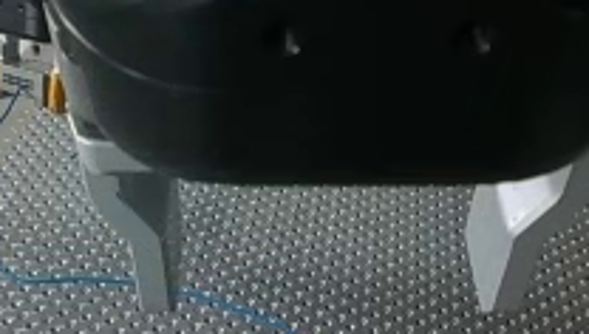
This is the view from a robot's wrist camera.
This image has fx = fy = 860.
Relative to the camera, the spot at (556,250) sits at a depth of 0.85 m.
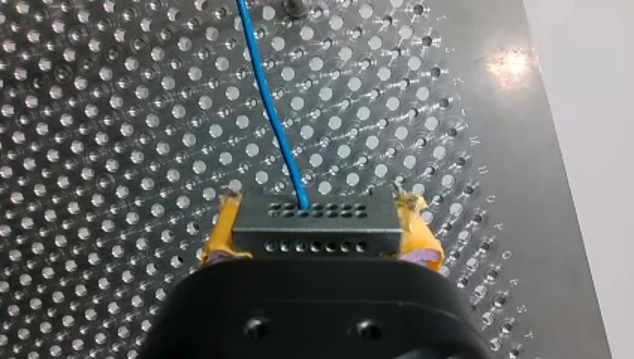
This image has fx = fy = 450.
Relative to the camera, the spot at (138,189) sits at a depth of 0.32 m.
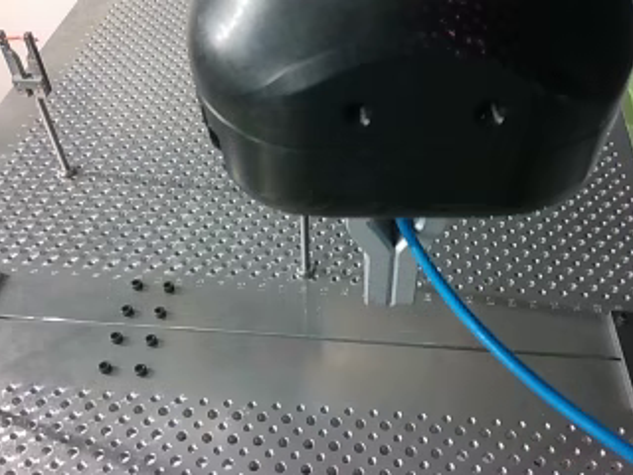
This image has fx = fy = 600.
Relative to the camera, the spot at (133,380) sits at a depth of 0.51 m.
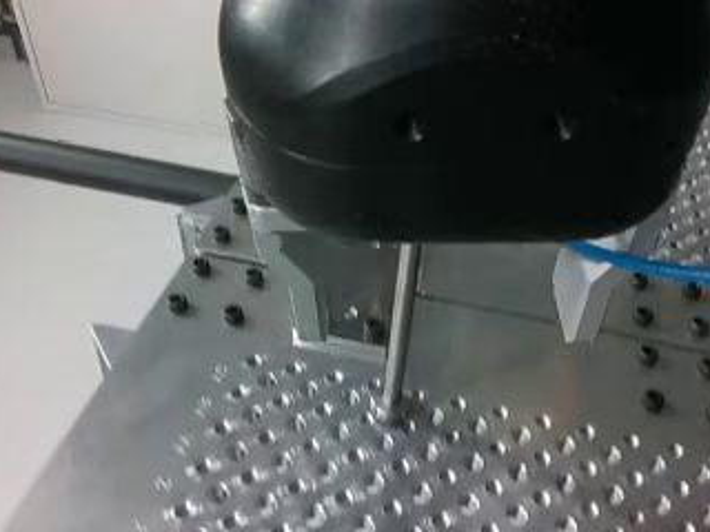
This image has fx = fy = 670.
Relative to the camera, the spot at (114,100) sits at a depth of 1.81 m.
